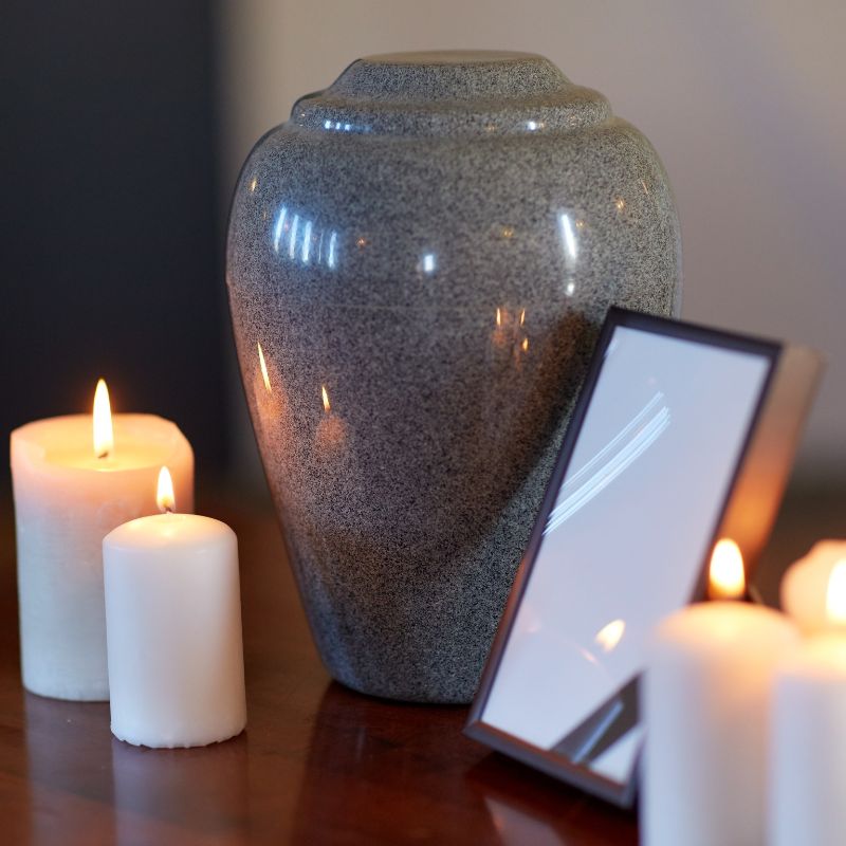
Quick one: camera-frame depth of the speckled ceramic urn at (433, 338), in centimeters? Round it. Roughly 92 centimeters.
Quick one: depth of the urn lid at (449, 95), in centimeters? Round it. Roughly 94 centimeters.
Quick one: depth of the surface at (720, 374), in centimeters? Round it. Roughly 86 centimeters.
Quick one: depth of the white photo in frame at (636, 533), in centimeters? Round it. Roughly 88 centimeters.
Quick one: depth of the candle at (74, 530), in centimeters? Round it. Roughly 98 centimeters.
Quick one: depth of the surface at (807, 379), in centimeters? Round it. Roughly 85 centimeters.
